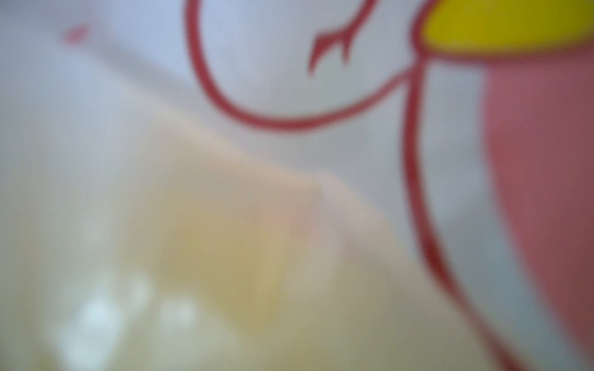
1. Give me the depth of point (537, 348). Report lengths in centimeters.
10.3
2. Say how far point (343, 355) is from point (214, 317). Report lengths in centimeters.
8.0
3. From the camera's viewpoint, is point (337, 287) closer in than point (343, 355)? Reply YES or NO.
NO
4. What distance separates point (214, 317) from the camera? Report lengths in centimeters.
12.4
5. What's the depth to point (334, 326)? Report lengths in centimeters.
11.5
